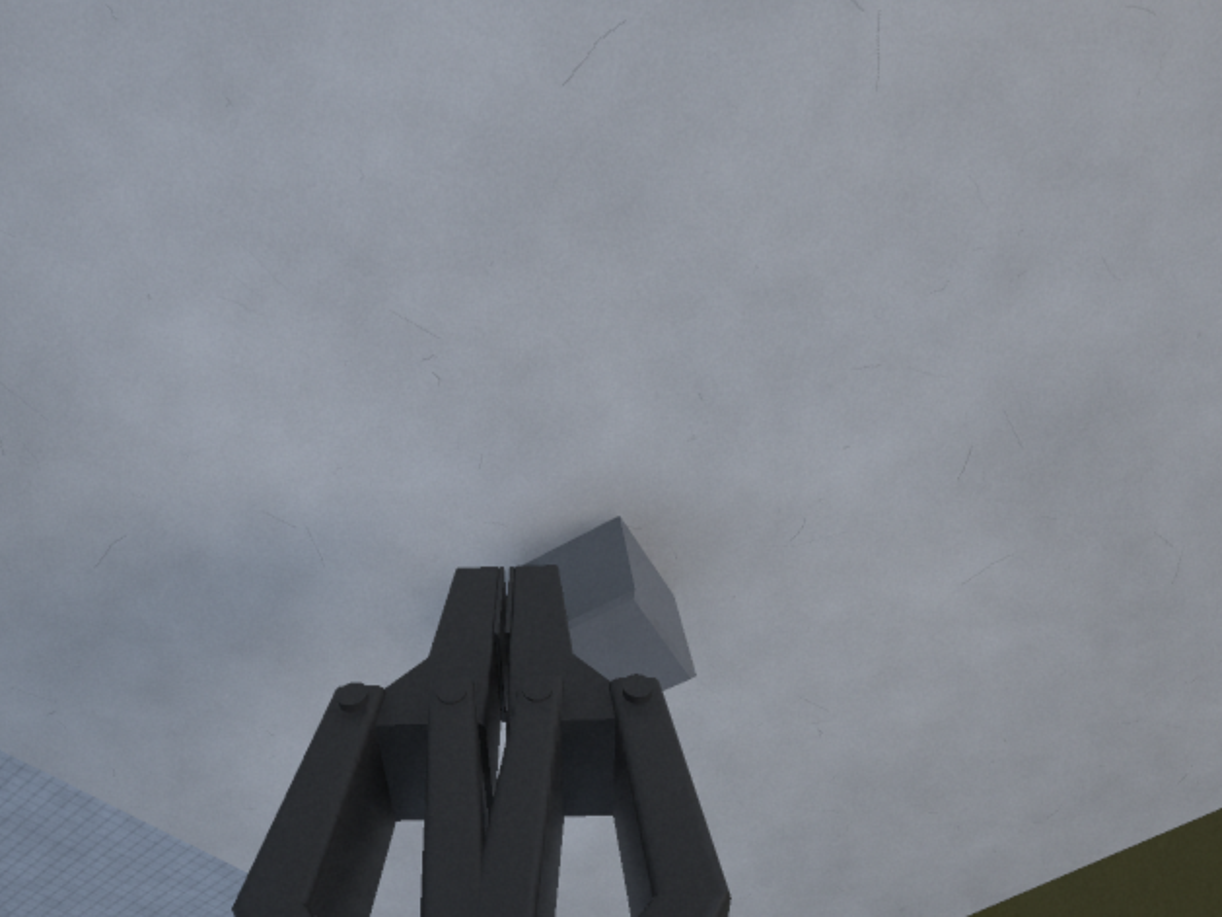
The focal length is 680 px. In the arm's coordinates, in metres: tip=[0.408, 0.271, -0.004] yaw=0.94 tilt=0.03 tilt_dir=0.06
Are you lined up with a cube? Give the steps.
Cube: pixel (619, 608)
Going straight down, the gripper lands at: (514, 484)
Gap right in the picture ≈ 0.025 m
Gap up in the picture ≈ -0.015 m
Picture right, in the arm's axes = (cos(yaw), sin(yaw)) = (cos(0.94), sin(0.94)) = (0.590, 0.808)
Picture up, in the arm's axes = (-sin(yaw), cos(yaw)) = (-0.808, 0.590)
Move = gap right × picture right + gap up × picture up = 0.025 × (0.590, 0.808) + (-0.015) × (-0.808, 0.590) = (0.027, 0.011) m
Goal = tip + move = (0.408, 0.271) + (0.027, 0.011) = (0.435, 0.282) m
Length of the move = √(0.027² + 0.011²) = 0.029 m
Lined up (within 0.02 m)? 0.029 ≥ 0.02, so no
